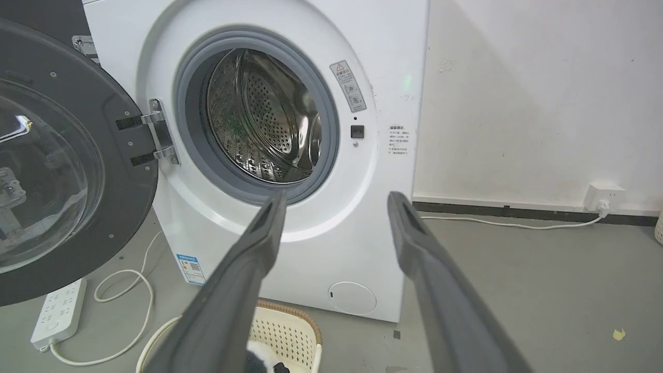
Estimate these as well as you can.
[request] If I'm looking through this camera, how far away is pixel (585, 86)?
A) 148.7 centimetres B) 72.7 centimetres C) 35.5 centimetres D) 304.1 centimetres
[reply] B
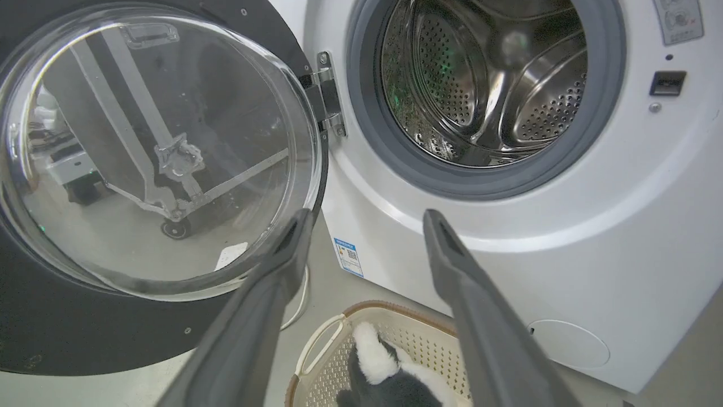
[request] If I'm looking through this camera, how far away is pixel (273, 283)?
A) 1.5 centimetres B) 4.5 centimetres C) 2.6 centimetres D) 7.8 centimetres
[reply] D
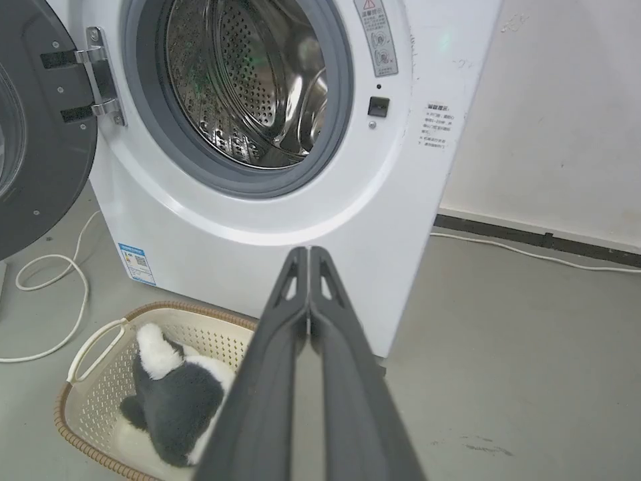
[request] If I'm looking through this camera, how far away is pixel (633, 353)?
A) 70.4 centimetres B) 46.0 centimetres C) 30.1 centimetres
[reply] A
